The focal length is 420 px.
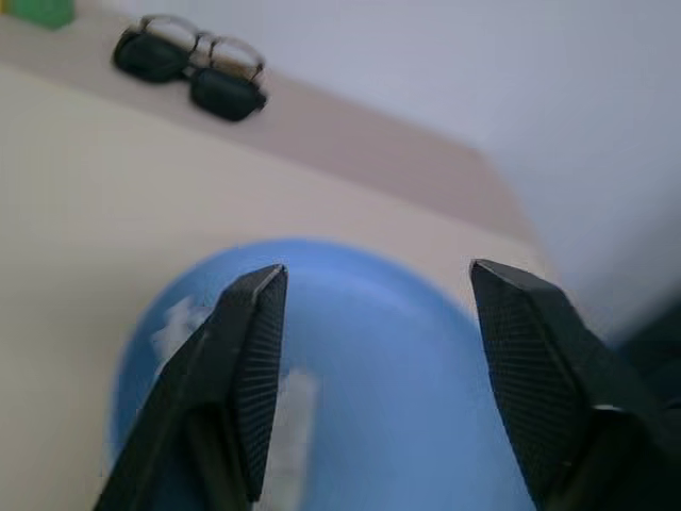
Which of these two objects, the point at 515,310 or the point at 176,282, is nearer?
the point at 515,310

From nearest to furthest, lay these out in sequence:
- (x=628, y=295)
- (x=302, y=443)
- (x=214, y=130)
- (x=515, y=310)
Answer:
(x=515, y=310) → (x=302, y=443) → (x=214, y=130) → (x=628, y=295)

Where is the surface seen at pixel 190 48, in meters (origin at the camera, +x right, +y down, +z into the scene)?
(-0.158, -0.221, 0.448)

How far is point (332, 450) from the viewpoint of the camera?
17.9cm

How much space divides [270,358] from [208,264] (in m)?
0.141

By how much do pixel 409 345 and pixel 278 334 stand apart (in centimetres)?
16.5

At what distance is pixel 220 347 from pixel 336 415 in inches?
5.58

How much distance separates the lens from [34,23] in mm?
390

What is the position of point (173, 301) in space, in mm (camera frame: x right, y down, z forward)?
(-74, 22, 188)

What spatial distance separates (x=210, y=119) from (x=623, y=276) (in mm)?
865

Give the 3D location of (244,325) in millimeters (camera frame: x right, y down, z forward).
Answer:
(-15, 12, 69)

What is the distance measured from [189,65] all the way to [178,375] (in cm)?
42.1

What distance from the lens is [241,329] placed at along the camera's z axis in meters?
0.069

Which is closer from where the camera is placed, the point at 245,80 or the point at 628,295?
the point at 245,80

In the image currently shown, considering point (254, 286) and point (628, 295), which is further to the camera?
point (628, 295)

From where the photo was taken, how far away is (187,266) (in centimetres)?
23.8

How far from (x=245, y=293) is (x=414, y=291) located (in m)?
0.192

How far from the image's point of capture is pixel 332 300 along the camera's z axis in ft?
0.807

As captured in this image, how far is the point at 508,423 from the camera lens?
80 mm

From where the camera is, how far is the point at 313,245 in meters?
0.254

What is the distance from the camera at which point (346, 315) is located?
242 millimetres

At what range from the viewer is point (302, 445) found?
17.5cm

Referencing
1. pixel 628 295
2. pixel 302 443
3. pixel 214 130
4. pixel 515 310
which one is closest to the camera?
pixel 515 310
